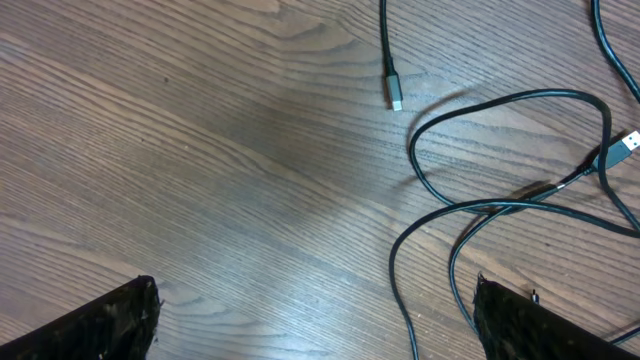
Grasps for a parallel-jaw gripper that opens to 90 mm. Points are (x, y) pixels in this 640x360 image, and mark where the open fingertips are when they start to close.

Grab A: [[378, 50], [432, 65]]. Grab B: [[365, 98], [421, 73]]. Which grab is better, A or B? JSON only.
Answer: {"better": "B", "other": "misses"}

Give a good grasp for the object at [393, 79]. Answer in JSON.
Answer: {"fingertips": [[374, 91], [414, 81]]}

